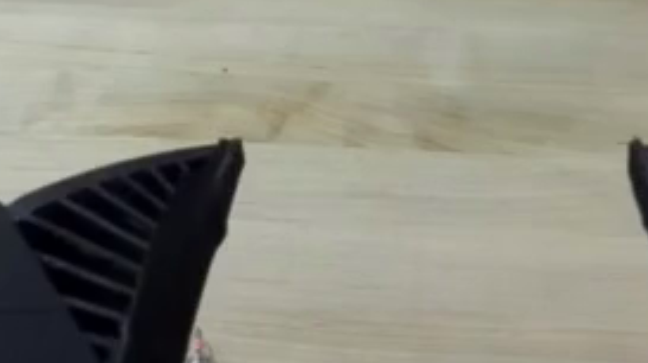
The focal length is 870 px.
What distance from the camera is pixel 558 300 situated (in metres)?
0.339

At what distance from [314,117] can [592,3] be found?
0.178 metres

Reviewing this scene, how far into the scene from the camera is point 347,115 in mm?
420

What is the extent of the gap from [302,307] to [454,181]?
90mm

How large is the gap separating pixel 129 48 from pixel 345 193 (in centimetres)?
15.7

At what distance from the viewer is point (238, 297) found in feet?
1.157

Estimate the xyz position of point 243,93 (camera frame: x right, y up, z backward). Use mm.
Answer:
(-39, 44, -437)

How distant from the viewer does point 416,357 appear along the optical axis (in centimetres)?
32.9

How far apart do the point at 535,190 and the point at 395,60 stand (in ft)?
0.366

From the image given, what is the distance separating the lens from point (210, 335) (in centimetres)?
34.2

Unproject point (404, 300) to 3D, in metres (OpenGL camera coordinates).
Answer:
(0.032, -0.046, -0.345)

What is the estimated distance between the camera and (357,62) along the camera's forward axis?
44.7 cm

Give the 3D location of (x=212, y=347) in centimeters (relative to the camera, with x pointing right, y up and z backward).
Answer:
(-4.0, -6.1, -33.9)

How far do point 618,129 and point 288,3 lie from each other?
19.8 centimetres

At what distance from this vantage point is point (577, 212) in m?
0.368

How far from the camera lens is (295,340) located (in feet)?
1.109

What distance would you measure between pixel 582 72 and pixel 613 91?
0.019m

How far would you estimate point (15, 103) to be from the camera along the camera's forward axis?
44.2 cm
